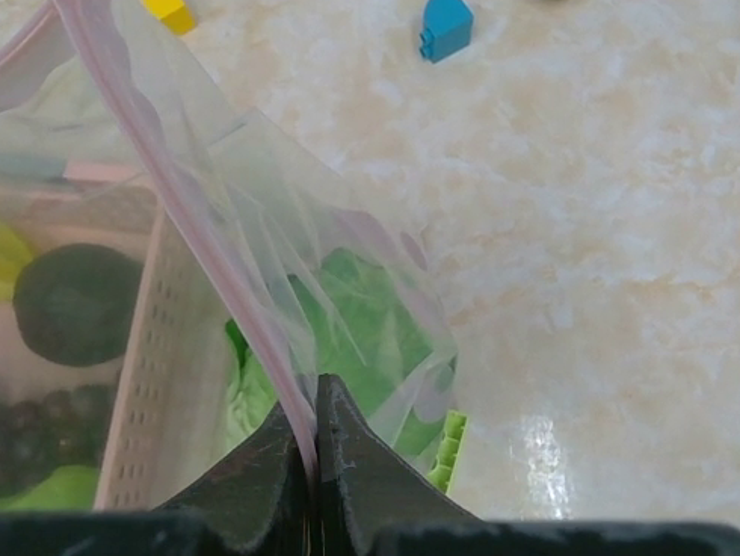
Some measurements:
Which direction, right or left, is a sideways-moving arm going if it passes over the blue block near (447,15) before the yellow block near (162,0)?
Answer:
Left
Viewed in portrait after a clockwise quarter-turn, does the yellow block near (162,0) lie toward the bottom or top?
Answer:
Top
